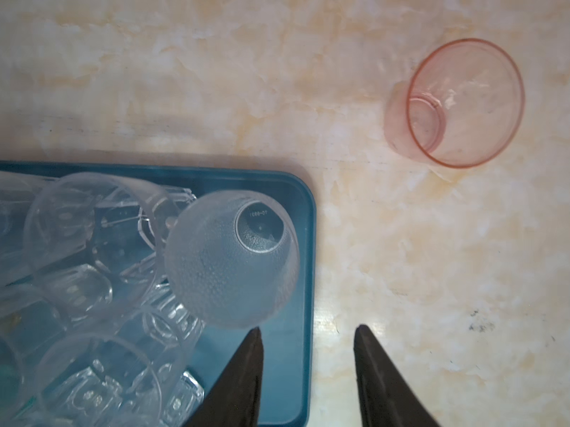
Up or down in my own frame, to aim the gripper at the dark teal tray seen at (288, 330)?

down

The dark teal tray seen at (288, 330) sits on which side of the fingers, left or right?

left

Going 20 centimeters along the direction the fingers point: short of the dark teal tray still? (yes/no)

no

